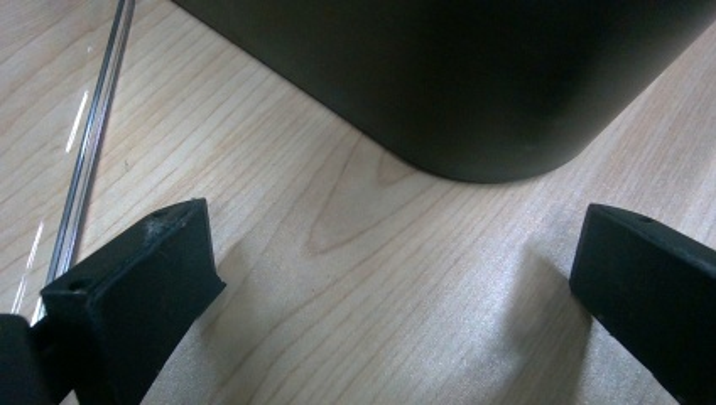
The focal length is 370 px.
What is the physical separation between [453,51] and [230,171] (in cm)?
7.1

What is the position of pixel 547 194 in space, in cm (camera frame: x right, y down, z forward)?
(5.5, -0.2, 10.6)

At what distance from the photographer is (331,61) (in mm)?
97

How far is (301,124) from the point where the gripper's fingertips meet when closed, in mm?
43

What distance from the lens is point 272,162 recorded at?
0.360 feet

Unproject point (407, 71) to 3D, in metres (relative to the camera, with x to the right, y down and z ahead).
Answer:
(0.011, -0.029, 0.080)

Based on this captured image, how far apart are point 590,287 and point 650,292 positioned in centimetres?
1.5

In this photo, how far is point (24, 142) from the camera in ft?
0.367

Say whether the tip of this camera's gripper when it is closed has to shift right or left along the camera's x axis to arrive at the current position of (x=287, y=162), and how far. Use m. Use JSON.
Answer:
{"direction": "left", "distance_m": 0.031}

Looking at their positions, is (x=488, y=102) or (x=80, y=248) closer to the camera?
(x=488, y=102)

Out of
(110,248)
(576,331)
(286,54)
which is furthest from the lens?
(286,54)

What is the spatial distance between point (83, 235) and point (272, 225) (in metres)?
0.052

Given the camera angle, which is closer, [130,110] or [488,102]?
[488,102]

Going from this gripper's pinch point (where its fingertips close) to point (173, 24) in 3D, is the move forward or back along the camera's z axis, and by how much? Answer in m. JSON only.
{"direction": "forward", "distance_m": 0.021}

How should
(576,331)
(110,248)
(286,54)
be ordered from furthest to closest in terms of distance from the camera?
(286,54) > (576,331) > (110,248)

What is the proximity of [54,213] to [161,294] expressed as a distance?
62mm

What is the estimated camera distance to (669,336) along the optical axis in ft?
0.204

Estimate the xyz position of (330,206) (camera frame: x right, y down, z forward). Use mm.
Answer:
(-8, 1, 104)

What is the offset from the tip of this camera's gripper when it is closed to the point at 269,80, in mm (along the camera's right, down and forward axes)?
(-39, -49, 10)

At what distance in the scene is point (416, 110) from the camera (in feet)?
0.288

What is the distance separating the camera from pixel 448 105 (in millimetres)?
81

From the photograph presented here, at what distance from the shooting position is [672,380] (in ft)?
0.205

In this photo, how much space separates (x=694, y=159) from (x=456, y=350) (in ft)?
0.315

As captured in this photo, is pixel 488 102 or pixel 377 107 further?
pixel 377 107

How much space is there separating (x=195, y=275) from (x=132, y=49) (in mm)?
98

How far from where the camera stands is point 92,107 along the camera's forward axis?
0.118 m

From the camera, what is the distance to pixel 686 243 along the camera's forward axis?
0.063m
